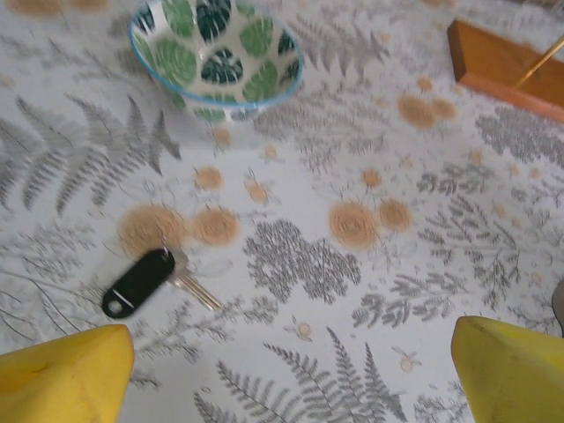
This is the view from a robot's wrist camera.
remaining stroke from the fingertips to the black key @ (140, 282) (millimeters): 93
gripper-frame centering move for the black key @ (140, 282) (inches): left 3.4; down 2.1
